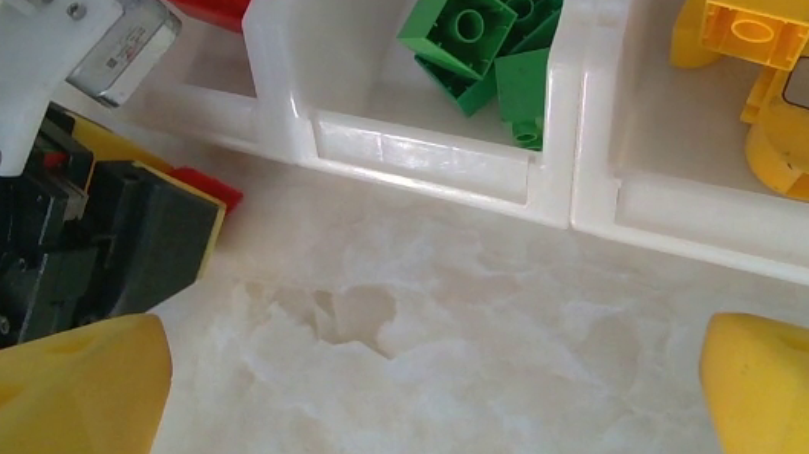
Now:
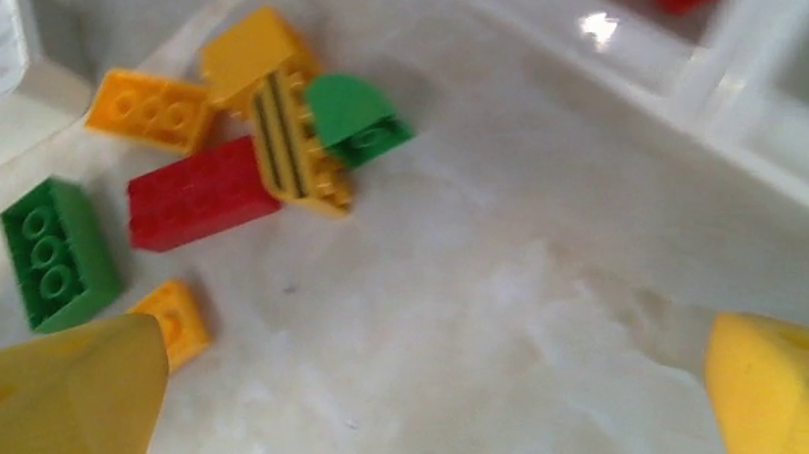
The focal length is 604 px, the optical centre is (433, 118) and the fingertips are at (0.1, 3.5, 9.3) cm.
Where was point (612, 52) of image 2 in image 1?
[223, 123]
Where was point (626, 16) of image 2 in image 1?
[217, 95]
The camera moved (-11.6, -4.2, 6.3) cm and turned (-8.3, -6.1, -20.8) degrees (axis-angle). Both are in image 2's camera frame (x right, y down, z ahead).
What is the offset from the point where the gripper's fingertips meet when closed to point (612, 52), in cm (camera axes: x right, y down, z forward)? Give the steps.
In image 1: (223, 123)
Lens distortion: small
Corrected for the turn = (223, 123) rotated by (8.3, 6.1, 20.8) degrees = (316, -25)
Shift in x = 316 − 612 = -296 px
Pixels from centre = 316 − 433 = -117 px
Depth = (focal length × move right − pixels from centre × move ahead) ÷ shift = (604 × (-11.6) − (-117) × 6.3) ÷ (-296) = (-7006.4 − (-737.1)) ÷ (-296) = -6269.3 ÷ (-296) = 21.2 cm
Right of the camera = (x − centre x) × depth ÷ focal length = (612 − 433) × 21.2 ÷ 604 = 6.3 cm
Down from the camera = (y − centre y) × depth ÷ focal length = (52 − 118) × 21.2 ÷ 604 = -2.3 cm
From the fingertips = (right, down, depth) − fingertips = (6.3, -2.3, 21.2) − (0.1, 3.5, 9.3) = (6.2, -5.8, 11.9) cm
If I closed now, would that point be between the fingertips? no
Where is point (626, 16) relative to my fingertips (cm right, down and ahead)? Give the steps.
In image 1: (217, 95)
Lens distortion: small
Corrected for the turn = (217, 95) rotated by (8.3, 6.1, 20.8) degrees = (319, -54)
Shift in x = 319 − 626 = -307 px
Pixels from centre = 319 − 433 = -114 px
Depth = (focal length × move right − pixels from centre × move ahead) ÷ shift = (604 × (-11.6) − (-114) × 6.3) ÷ (-307) = (-7006.4 − (-718.2)) ÷ (-307) = -6288.2 ÷ (-307) = 20.5 cm
Right of the camera = (x − centre x) × depth ÷ focal length = (626 − 433) × 20.5 ÷ 604 = 6.6 cm
Down from the camera = (y − centre y) × depth ÷ focal length = (16 − 118) × 20.5 ÷ 604 = -3.5 cm
From the fingertips = (right, down, depth) − fingertips = (6.6, -3.5, 20.5) − (0.1, 3.5, 9.3) = (6.5, -7.0, 11.2) cm
If I closed now, would that point be between the fingertips? no
